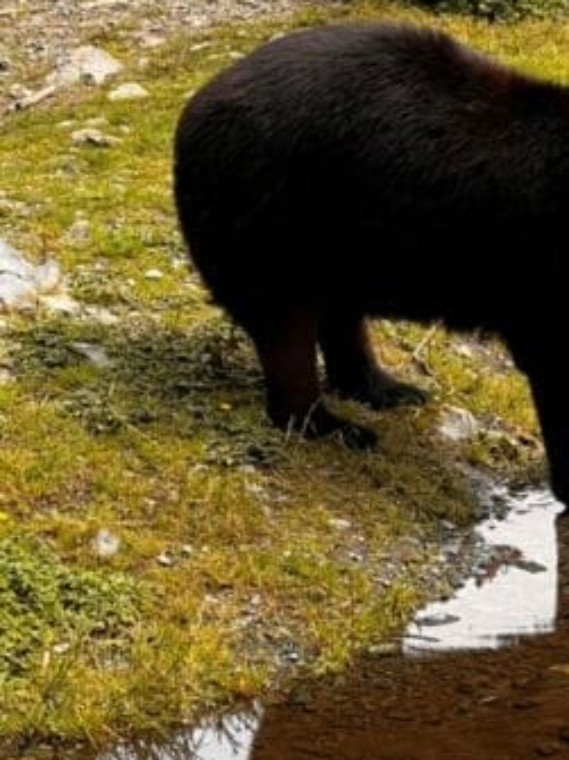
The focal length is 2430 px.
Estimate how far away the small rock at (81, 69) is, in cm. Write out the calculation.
Edge pixels: (51, 73), (121, 67)
True size ~ 34.4 cm
Size in the image = sqrt((121 - 51)**2 + (73 - 67)**2) = 70 px
Depth = focal length * true size / size in the image = 2430 * 34.4 / 70 = 1194.2 cm
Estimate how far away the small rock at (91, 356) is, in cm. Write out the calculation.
Edge pixels: (73, 341), (110, 366)
True size ~ 15.2 cm
Size in the image = sqrt((110 - 73)**2 + (366 - 341)**2) = 45 px
Depth = focal length * true size / size in the image = 2430 * 15.2 / 45 = 820.8 cm
